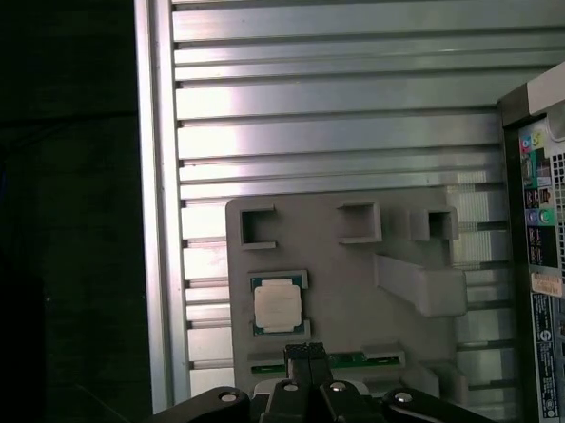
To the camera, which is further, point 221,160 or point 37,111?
point 37,111

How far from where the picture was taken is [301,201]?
1.216 feet

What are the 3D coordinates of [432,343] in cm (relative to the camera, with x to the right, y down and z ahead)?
(14.7, 13.0, 36.8)

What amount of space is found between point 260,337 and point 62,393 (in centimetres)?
115.3

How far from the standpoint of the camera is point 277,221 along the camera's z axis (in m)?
0.370

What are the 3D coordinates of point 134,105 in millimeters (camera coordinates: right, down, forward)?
(-477, -343, 1214)

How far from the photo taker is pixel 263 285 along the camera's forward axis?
0.352m

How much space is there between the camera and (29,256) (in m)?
1.197

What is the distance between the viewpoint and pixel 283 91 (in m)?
0.380

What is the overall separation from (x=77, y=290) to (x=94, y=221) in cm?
22.7

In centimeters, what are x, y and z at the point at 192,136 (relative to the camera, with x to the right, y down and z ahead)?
(-9.0, -7.5, 37.8)

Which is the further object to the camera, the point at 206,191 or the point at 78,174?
the point at 78,174

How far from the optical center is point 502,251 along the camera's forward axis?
0.378 metres

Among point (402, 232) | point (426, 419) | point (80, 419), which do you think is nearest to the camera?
point (426, 419)

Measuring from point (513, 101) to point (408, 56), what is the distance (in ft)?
0.356

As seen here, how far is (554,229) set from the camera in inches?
12.81

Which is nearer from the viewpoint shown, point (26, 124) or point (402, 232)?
point (402, 232)

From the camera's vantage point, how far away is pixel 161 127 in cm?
37.9

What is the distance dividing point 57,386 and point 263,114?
123.5cm

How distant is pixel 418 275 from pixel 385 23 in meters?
0.276

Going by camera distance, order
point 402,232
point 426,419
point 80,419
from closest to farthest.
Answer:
1. point 426,419
2. point 402,232
3. point 80,419

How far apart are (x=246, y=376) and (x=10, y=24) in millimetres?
1432

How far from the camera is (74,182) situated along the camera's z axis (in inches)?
47.54
